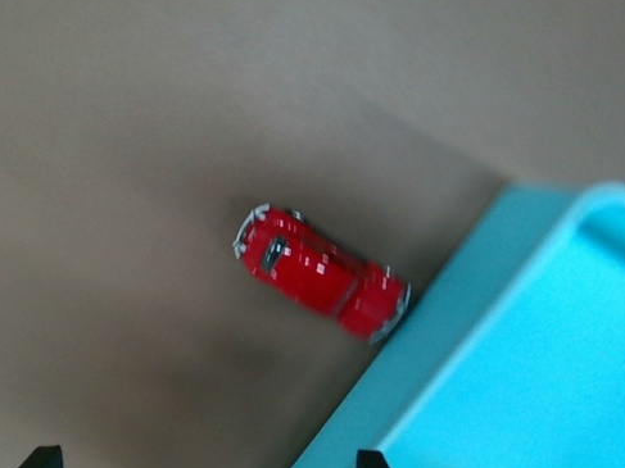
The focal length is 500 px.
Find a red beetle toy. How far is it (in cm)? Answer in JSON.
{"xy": [356, 291], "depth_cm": 29.8}
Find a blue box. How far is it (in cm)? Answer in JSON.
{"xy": [505, 404], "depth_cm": 34.6}
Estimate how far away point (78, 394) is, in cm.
38.3
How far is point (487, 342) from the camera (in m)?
0.333
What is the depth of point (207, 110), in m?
0.305
